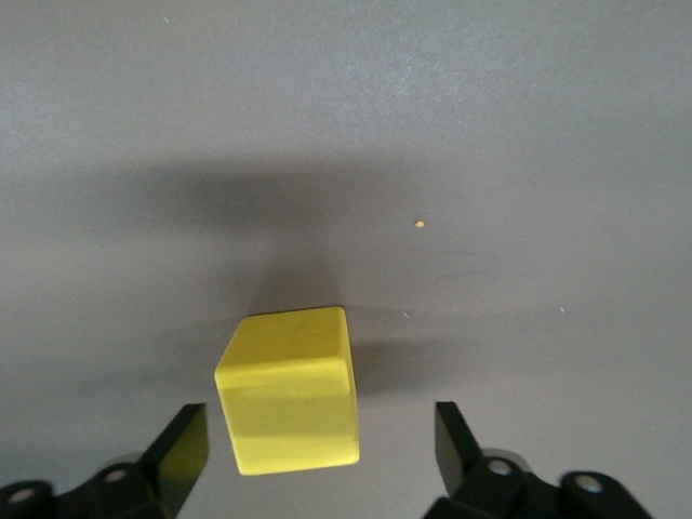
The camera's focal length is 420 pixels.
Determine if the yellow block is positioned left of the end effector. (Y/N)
Y
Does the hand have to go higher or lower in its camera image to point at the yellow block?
up
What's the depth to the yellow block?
15.2 centimeters
